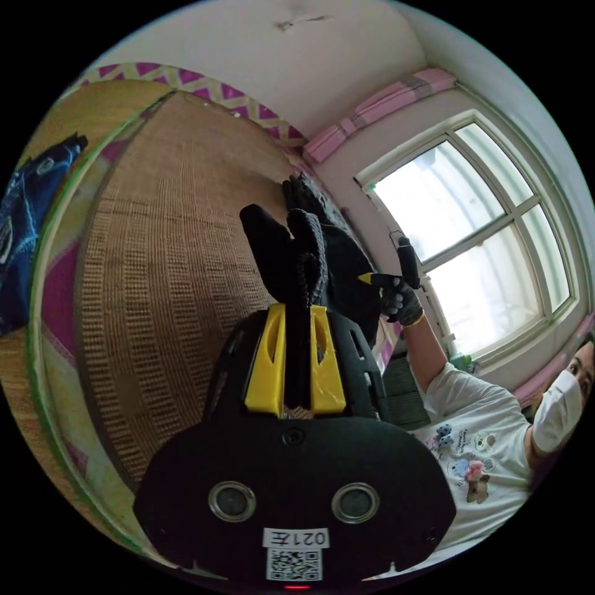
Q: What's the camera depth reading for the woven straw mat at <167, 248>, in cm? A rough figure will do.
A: Approximately 25 cm
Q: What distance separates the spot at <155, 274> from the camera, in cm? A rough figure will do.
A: Approximately 22 cm
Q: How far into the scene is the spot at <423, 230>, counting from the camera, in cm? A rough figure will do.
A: Approximately 144 cm
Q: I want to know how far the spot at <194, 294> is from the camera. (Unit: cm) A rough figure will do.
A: Approximately 27 cm
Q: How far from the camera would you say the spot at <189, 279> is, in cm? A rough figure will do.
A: Approximately 27 cm
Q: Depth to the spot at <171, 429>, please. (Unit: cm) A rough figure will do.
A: Approximately 15 cm
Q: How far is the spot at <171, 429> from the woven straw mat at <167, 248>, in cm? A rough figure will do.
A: Approximately 29 cm
